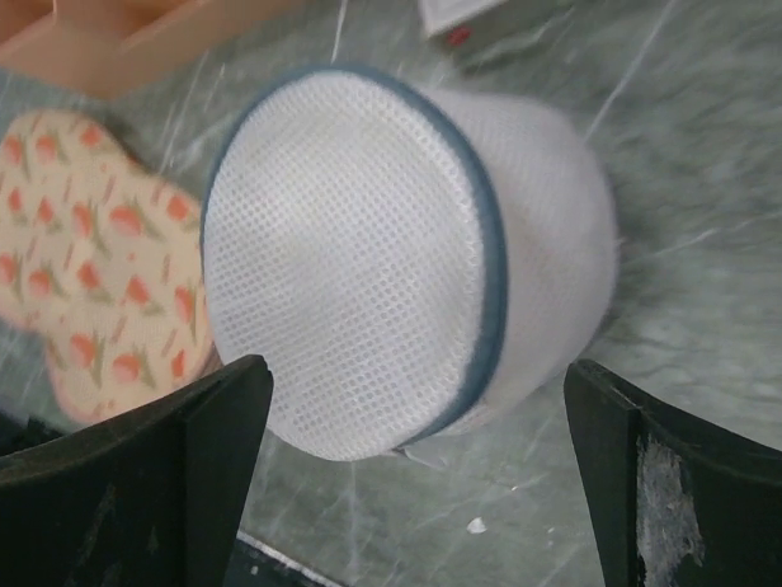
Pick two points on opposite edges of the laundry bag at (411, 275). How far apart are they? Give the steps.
Physical span: about 19.3 cm
Edges: (202, 234), (603, 314)
Span in the image = sqrt((603 - 202)^2 + (314 - 234)^2) = 409 px
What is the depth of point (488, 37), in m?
0.317
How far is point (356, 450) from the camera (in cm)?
21.7
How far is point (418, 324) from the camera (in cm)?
20.2
